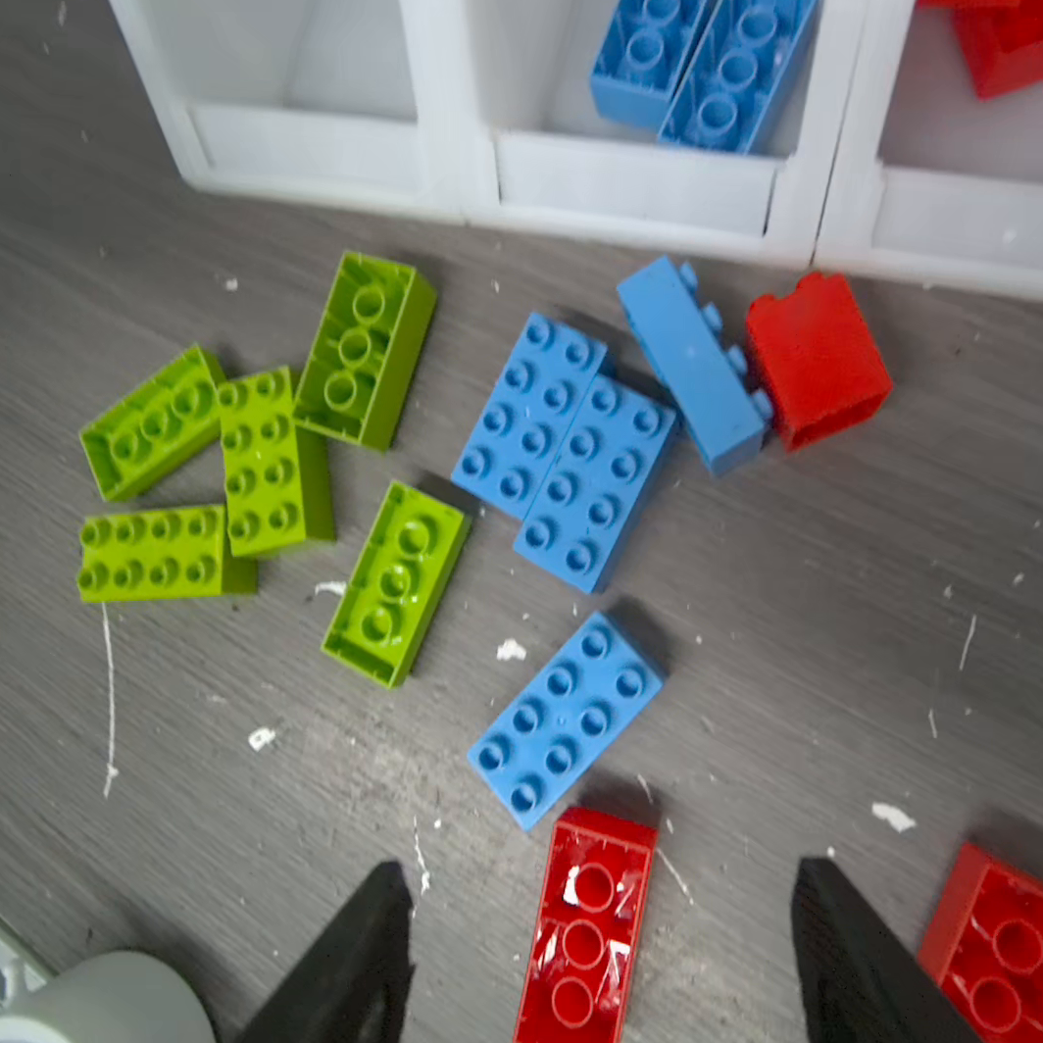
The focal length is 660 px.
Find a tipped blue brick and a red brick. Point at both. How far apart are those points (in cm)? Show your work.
Tipped blue brick: pixel (690, 365), depth: about 20.8 cm
Red brick: pixel (587, 940), depth: about 20.6 cm
Difference across the image: about 17.2 cm
Depth difference = 20.8 - 20.6 = 0.2 cm
Straight-line distance = sqrt(difference across the image^2 + depth difference^2) = sqrt(17.2^2 + 0.2^2) = 17.2 cm
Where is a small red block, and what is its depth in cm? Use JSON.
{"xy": [818, 360], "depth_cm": 20.0}
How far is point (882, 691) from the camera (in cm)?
21.5
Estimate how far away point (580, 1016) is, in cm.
20.4
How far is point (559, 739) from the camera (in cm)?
21.3
